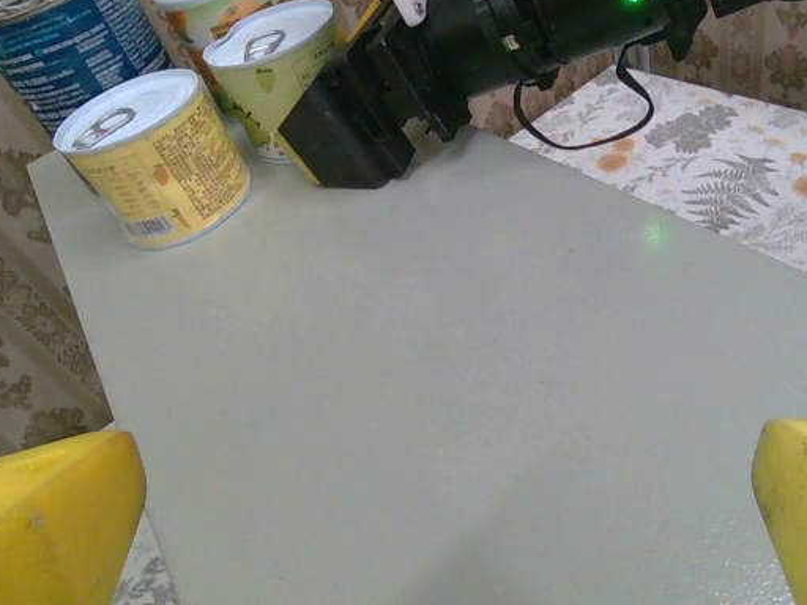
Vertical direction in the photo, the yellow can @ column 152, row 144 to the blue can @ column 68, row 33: up.
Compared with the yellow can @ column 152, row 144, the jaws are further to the right in the image.
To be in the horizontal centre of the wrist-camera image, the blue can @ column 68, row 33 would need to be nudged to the right.
